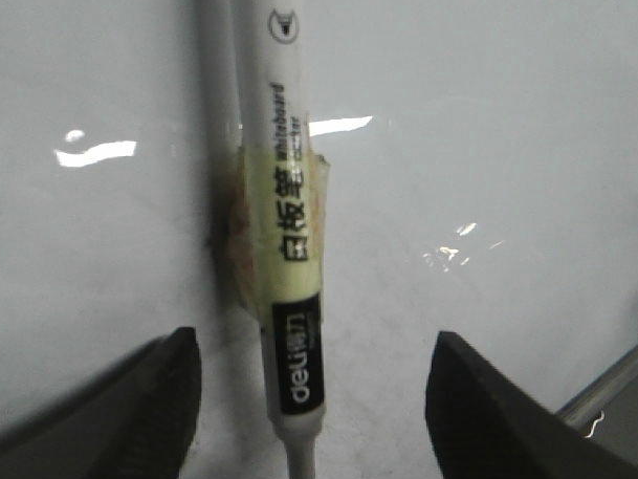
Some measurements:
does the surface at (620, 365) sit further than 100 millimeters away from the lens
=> yep
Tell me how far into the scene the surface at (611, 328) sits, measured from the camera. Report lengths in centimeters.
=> about 27.6 centimeters
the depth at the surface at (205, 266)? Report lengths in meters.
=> about 0.119 meters
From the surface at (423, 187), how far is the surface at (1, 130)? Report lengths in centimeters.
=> about 10.9 centimeters
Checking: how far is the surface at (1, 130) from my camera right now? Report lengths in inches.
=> about 3.5 inches
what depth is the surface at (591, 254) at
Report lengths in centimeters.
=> about 24.0 centimeters
